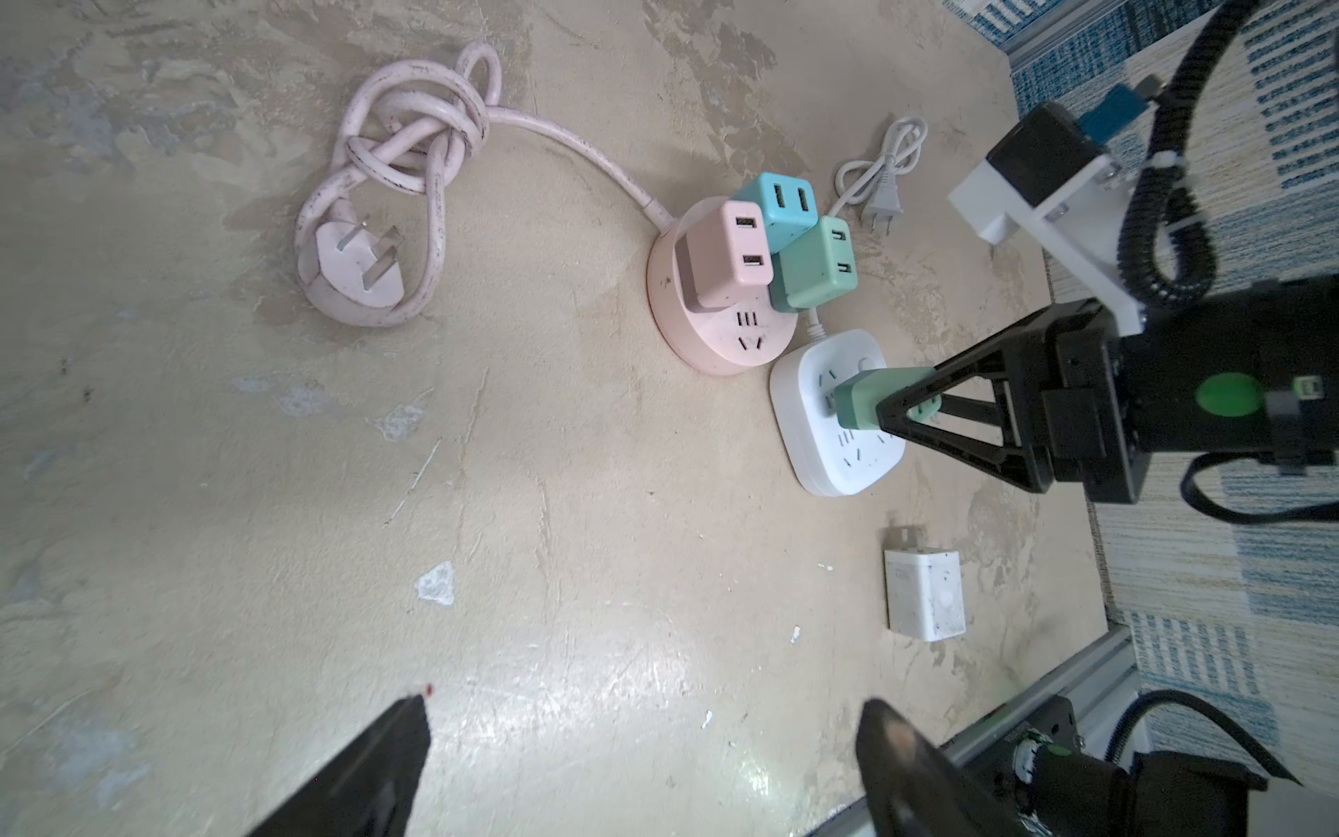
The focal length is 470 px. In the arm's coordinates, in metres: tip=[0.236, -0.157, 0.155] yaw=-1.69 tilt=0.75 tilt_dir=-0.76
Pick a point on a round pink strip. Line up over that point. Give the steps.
Round pink strip: pixel (713, 344)
Where the gripper would land: (485, 555)
Gap right in the image: about 0.119 m
Gap up in the image: about 0.103 m
Image right, in the arm's axes = (cos(yaw), sin(yaw)) = (cos(-1.69), sin(-1.69)) = (-0.119, -0.993)
Image up, in the arm's axes = (-sin(yaw), cos(yaw)) = (0.993, -0.119)
Move = gap right * image right + gap up * image up = 0.119 * (-0.119, -0.993) + 0.103 * (0.993, -0.119) = (0.088, -0.130) m
New position = tip + move = (0.236, -0.157) + (0.088, -0.130) = (0.324, -0.287) m
Distance to move = sqrt(0.088^2 + (-0.130)^2) = 0.157 m
Lined up already (within 0.02 m)? 0.157 >= 0.02, so no
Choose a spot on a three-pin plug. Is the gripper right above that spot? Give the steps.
Three-pin plug: pixel (351, 264)
Where the gripper would land: (485, 555)
Gap right in the image: about -0.059 m
Gap up in the image: about 0.113 m
Image right, in the arm's axes = (cos(yaw), sin(yaw)) = (cos(-1.69), sin(-1.69)) = (-0.119, -0.993)
Image up, in the arm's axes = (-sin(yaw), cos(yaw)) = (0.993, -0.119)
Move = gap right * image right + gap up * image up = -0.059 * (-0.119, -0.993) + 0.113 * (0.993, -0.119) = (0.119, 0.045) m
New position = tip + move = (0.236, -0.157) + (0.119, 0.045) = (0.355, -0.112) m
Distance to move = sqrt(0.119^2 + 0.045^2) = 0.127 m
Lined up (within 0.02 m)? 0.127 >= 0.02, so no
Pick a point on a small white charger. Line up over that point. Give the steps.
Small white charger: pixel (926, 593)
Where the gripper would land: (485, 555)
Gap right in the image: about 0.301 m
Gap up in the image: about -0.050 m
Image right, in the arm's axes = (cos(yaw), sin(yaw)) = (cos(-1.69), sin(-1.69)) = (-0.119, -0.993)
Image up, in the arm's axes = (-sin(yaw), cos(yaw)) = (0.993, -0.119)
Move = gap right * image right + gap up * image up = 0.301 * (-0.119, -0.993) + (-0.050) * (0.993, -0.119) = (-0.085, -0.293) m
New position = tip + move = (0.236, -0.157) + (-0.085, -0.293) = (0.151, -0.450) m
Distance to move = sqrt((-0.085)^2 + (-0.293)^2) = 0.305 m
Lined up already (within 0.02 m)? 0.305 >= 0.02, so no
